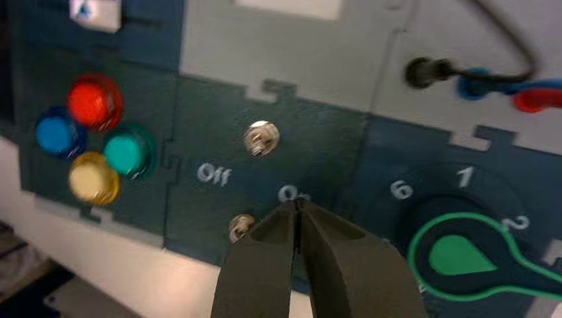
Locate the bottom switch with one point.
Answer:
(241,227)

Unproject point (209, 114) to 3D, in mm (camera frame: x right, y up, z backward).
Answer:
(-38, 23, -150)

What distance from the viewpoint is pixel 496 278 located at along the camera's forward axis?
118mm

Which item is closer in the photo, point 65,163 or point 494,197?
point 494,197

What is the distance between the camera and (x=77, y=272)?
32.1cm

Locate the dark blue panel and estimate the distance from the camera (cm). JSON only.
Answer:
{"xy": [219, 198], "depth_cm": 16.0}

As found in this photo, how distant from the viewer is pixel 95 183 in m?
0.166

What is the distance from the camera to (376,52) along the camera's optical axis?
12.7 centimetres

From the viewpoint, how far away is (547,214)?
0.128 meters

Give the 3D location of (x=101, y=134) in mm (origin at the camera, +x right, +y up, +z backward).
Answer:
(-106, 13, -166)

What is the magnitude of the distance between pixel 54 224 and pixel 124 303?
4.67 inches

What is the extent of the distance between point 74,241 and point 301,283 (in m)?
0.285

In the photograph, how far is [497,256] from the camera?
117mm

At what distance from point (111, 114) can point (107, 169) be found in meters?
0.034

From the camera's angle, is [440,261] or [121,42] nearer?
[440,261]

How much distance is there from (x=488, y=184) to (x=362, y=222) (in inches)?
2.36

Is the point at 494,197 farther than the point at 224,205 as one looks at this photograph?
No

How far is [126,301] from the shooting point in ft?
1.038

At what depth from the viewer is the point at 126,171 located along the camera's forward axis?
15.8cm
